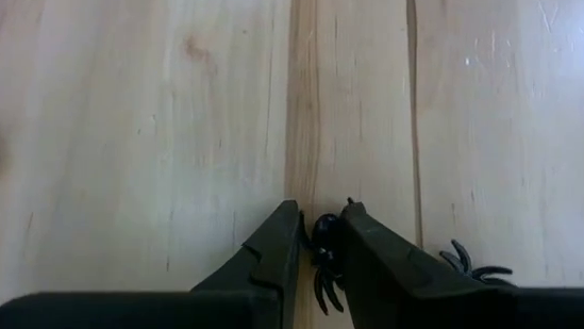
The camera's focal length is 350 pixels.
1. what is distance of the black spider at (324, 260) to the camera
Give it in cm. Round it.
Approximately 11 cm
2. What distance is there between the black spider at (324, 260) and pixel (150, 92) (cm)? Round it.
Approximately 8 cm
3. Depth estimate for pixel (134, 202), please. Give it in cm. Round it.
Approximately 11 cm
4. distance from camera to pixel (389, 176) (cm)? Round it.
Approximately 11 cm
5. What distance separates pixel (290, 28) from pixel (134, 202) (cm)? Round it.
Approximately 8 cm
6. For this image, determine the depth of pixel (317, 193). Give it in cm. Round it.
Approximately 11 cm
7. Range to pixel (126, 223) (cm)? Round it.
Approximately 11 cm
